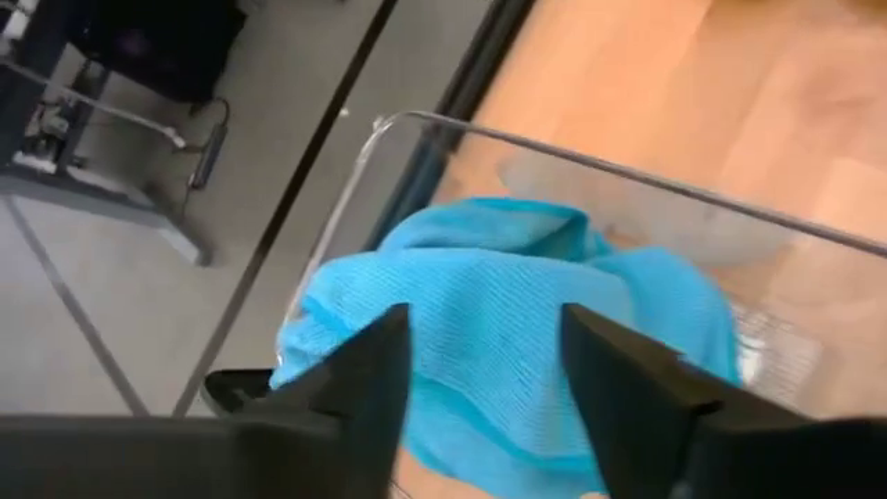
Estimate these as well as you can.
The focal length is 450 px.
- Euclidean distance to the bright blue towel at (513, 312) from fingertips: 0.9 inches
